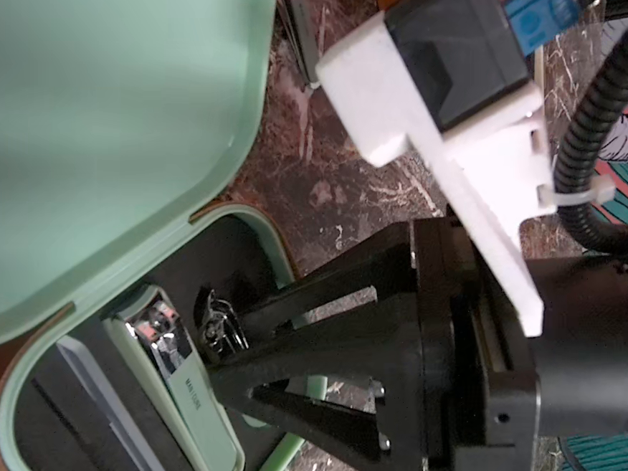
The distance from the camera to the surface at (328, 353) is 14.7 cm.
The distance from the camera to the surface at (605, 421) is 13.7 cm.
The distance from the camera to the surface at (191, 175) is 16.2 cm.
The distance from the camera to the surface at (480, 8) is 10.6 cm.
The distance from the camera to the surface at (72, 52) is 12.1 cm.
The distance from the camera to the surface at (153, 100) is 14.2 cm.
